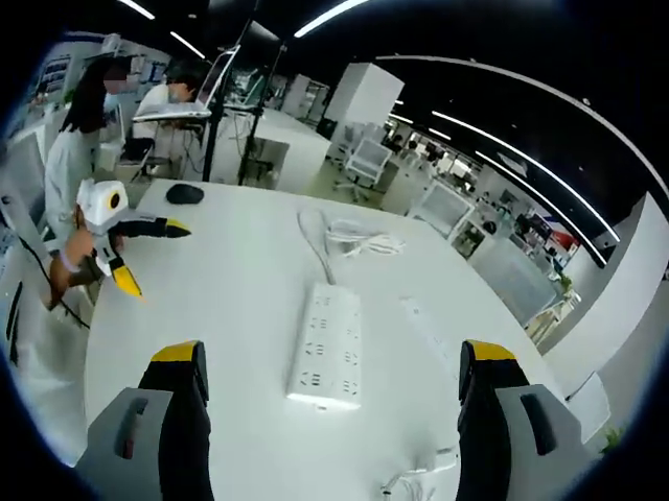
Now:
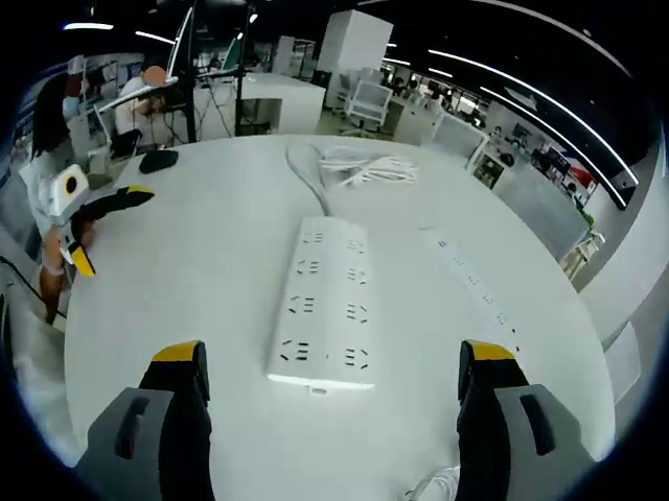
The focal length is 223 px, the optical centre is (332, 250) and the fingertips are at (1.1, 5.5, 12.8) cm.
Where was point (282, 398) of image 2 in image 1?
[294, 412]
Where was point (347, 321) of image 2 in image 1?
[344, 363]
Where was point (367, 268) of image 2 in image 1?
[359, 327]
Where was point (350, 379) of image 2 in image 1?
[346, 400]
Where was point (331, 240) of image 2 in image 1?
[335, 304]
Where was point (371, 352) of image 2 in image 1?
[359, 384]
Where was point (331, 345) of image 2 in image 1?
[334, 377]
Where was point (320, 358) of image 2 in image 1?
[327, 385]
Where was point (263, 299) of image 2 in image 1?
[283, 340]
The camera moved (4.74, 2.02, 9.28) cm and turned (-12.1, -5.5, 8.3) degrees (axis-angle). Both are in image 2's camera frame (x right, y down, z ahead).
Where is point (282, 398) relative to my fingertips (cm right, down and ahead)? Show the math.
Match in image 1: (294, 412)
Lens distortion: too large to triangulate
Estimated depth ≈ 16.1 cm
Right of the camera ≈ -4.4 cm
Down from the camera ≈ 13.1 cm
From the fingertips = (right, down, depth) - fingertips = (-4.4, 13.1, 16.1) - (1.1, 5.5, 12.8) = (-5.5, 7.6, 3.3) cm
If I closed now, would that point be between the fingertips? no
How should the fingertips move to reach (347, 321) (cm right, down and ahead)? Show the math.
Match in image 1: (344, 363)
Lens distortion: too large to triangulate
Estimated depth ≈ 19.4 cm
Right of the camera ≈ 1.3 cm
Down from the camera ≈ 6.5 cm
From the fingertips = (right, down, depth) - fingertips = (1.3, 6.5, 19.4) - (1.1, 5.5, 12.8) = (0.2, 1.0, 6.6) cm
If I closed now, would that point be between the fingertips? no
